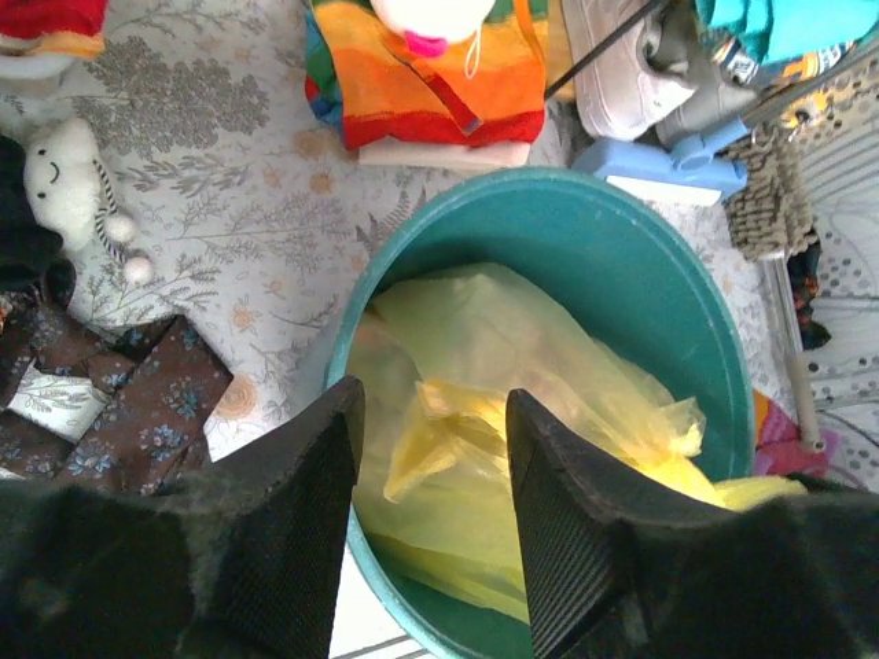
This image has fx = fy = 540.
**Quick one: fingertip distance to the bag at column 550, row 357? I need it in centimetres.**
about 12.5 cm

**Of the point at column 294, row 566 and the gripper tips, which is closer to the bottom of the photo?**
the point at column 294, row 566

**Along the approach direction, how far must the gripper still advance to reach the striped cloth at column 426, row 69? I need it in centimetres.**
about 42.6 cm

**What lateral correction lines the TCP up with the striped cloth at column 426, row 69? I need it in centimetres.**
left: 1.8 cm

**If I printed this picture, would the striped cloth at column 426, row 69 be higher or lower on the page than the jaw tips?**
higher

